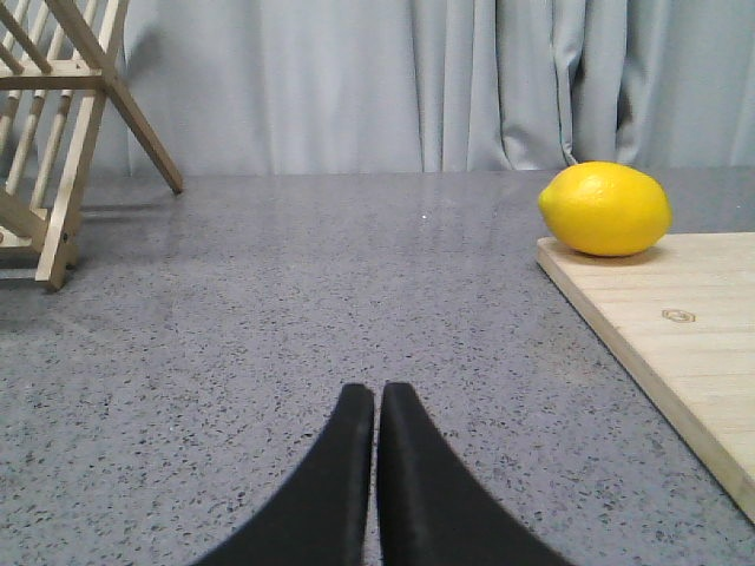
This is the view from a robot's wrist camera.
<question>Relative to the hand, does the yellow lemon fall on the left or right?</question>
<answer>Right</answer>
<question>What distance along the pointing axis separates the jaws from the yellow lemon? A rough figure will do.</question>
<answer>26 cm</answer>
